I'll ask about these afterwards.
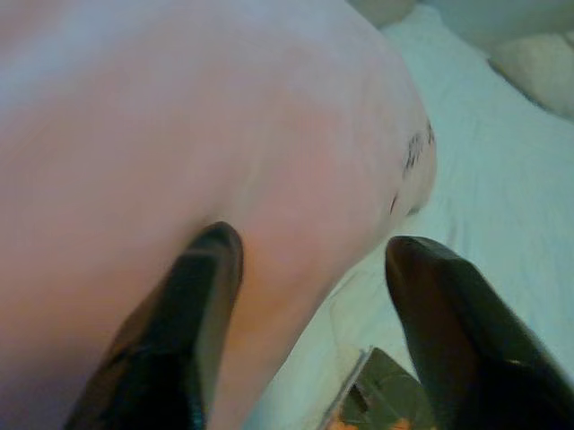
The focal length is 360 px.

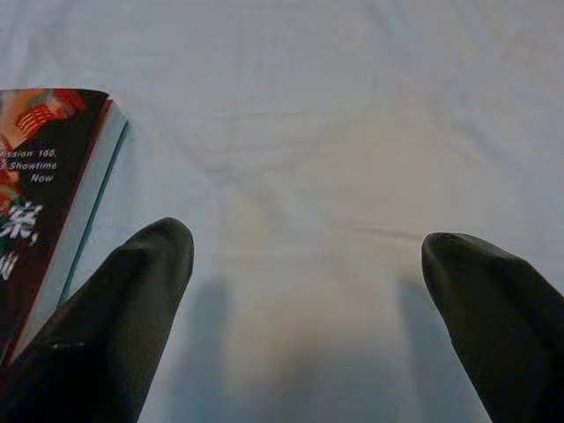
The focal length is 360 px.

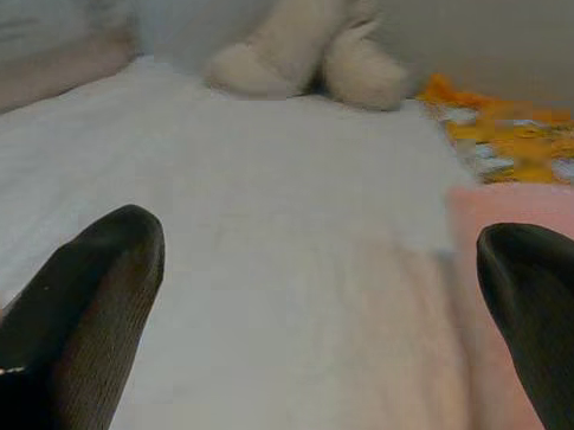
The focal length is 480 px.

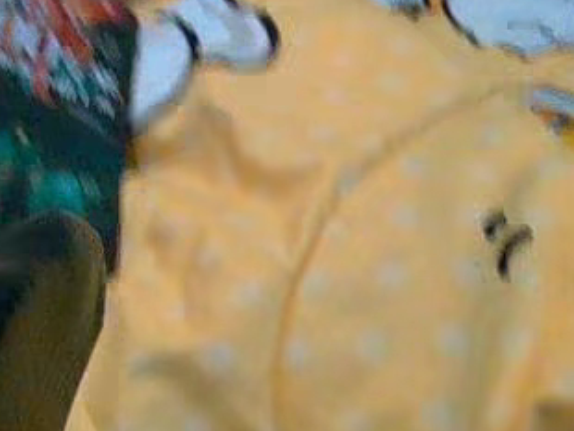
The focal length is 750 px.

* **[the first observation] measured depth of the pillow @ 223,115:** 111 millimetres
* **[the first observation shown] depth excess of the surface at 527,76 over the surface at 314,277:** 702 millimetres
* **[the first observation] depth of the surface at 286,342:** 121 millimetres
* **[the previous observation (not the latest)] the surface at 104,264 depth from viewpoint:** 74 millimetres
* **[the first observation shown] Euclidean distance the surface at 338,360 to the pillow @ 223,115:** 168 millimetres
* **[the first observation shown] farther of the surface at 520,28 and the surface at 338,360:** the surface at 520,28
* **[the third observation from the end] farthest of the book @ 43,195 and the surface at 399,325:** the book @ 43,195
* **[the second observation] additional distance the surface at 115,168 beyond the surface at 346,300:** 37 millimetres
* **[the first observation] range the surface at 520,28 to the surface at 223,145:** 1040 millimetres
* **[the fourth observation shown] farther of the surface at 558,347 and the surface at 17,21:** the surface at 17,21
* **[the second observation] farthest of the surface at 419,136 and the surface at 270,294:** the surface at 419,136
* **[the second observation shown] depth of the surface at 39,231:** 148 millimetres
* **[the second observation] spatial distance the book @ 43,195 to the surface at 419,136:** 175 millimetres
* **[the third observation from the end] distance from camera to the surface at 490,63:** 199 millimetres
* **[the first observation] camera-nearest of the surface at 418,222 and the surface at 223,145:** the surface at 223,145
